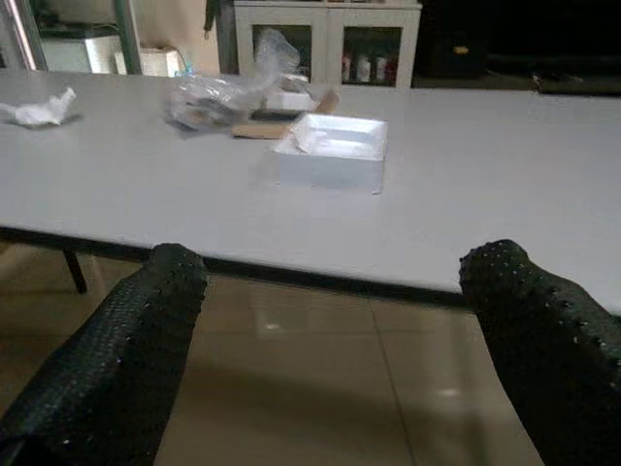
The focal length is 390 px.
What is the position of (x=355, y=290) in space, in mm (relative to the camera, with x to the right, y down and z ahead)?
(29, 40, 249)

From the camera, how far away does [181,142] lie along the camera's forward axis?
0.45 meters

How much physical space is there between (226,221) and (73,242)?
11.0 centimetres

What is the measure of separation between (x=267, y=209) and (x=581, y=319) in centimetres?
26.7

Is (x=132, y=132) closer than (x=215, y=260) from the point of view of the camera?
No

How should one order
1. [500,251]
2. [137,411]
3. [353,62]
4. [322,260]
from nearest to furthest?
[137,411] → [500,251] → [322,260] → [353,62]

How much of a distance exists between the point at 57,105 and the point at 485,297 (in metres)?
0.58

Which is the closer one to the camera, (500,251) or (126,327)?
(126,327)

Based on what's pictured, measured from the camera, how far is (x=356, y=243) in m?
0.28

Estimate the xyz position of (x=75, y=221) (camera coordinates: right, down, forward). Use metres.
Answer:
(-0.178, -0.005, 0.294)

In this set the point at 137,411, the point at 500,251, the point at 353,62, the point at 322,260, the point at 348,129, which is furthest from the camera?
the point at 353,62

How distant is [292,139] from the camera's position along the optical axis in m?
0.39

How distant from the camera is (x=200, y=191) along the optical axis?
1.120 feet

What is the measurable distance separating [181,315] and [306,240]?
0.645 ft

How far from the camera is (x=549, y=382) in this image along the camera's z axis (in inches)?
2.77

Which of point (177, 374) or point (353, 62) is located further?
point (353, 62)

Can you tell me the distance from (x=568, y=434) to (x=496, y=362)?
0.074ft

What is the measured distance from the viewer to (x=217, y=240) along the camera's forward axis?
277mm

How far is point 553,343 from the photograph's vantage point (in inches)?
2.73

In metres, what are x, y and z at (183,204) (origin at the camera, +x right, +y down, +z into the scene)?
(-0.104, -0.020, 0.322)

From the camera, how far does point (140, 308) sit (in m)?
0.07

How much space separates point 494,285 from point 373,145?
1.172ft

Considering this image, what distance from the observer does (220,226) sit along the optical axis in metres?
0.29
